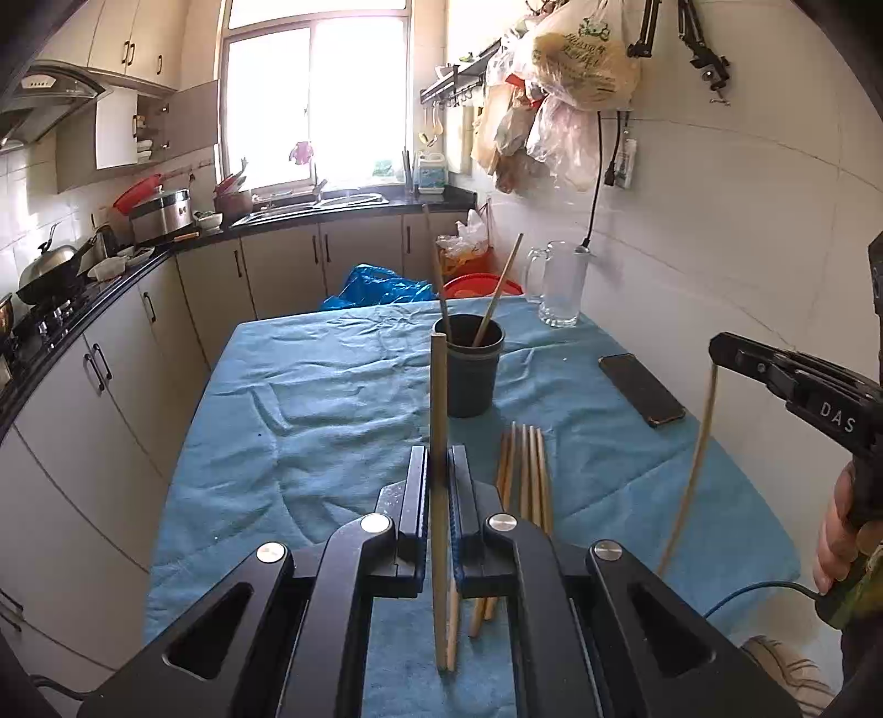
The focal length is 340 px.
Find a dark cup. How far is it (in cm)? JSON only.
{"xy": [470, 367], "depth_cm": 36.4}
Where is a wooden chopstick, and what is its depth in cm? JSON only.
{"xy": [485, 320], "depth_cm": 39.9}
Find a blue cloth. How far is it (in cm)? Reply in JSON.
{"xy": [314, 410], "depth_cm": 40.7}
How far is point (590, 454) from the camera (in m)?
0.359
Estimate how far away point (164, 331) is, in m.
1.070
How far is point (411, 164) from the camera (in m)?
1.677
